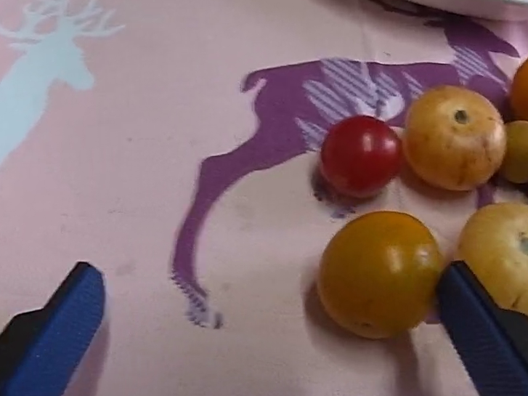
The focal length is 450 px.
To place the red tomato at (362, 150) at the big yellow fruit at (378, 274), would a person move it down or up in the picture?
Down.

Which way must the big yellow fruit at (378, 274) move to be centred horizontally in the photo, right or left?
Left.

Is the red tomato at (362, 150) wider than what fits between fingers that open to 4 centimeters?
No.

